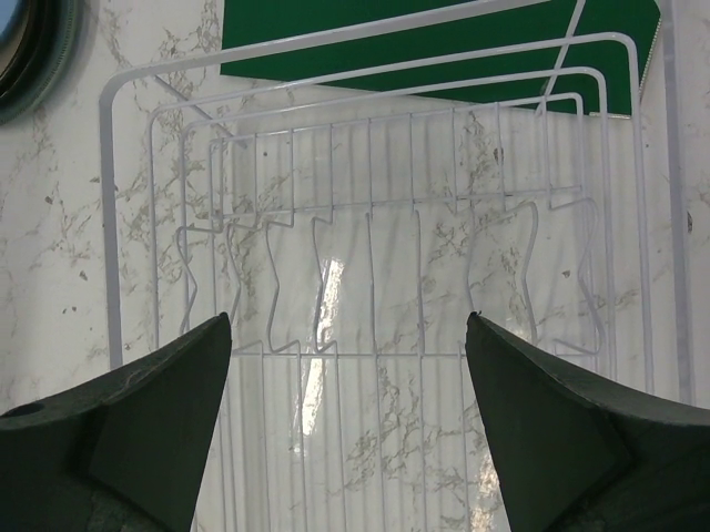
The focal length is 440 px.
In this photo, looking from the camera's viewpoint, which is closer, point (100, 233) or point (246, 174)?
point (246, 174)

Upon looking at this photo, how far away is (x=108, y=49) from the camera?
0.403m

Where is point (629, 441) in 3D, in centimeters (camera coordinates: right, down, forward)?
(4.0, 2.5, 6.2)

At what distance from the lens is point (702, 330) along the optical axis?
28.0 centimetres

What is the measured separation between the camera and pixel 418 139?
1.077ft

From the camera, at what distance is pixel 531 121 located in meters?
0.308

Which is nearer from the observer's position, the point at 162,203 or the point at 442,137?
the point at 442,137

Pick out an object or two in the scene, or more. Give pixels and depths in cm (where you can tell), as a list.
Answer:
- white wire dish rack (366, 266)
- flat dark green board (444, 43): 31.1 cm

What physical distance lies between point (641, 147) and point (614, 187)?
3.1 centimetres

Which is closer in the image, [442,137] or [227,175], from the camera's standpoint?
[442,137]

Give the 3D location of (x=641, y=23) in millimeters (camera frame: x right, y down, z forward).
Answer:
(185, -156, 276)

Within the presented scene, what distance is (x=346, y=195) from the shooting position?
343mm

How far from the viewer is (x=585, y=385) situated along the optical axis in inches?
3.42

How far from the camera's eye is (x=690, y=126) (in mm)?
283

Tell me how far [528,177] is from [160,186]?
0.309m

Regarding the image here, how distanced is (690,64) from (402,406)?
0.306 metres

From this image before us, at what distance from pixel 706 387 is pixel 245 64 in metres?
0.410

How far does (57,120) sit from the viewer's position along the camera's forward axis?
41.9 cm
